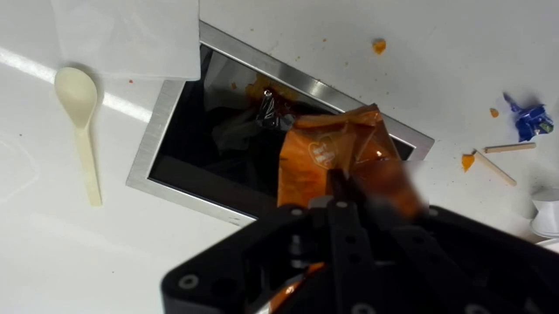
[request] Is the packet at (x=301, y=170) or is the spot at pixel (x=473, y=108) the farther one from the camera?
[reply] The spot at pixel (x=473, y=108) is the more distant one.
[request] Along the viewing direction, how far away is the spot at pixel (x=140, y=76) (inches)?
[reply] The camera is 12.0 in from the spot at pixel (x=140, y=76).
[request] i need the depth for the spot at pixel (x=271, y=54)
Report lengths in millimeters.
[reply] 310 mm from the camera.
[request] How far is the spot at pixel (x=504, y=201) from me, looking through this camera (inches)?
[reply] Maybe 15.6 in.
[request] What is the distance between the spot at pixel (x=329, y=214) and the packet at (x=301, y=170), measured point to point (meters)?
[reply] I get 0.053 m.
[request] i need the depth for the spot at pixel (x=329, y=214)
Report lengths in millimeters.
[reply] Looks like 119 mm.
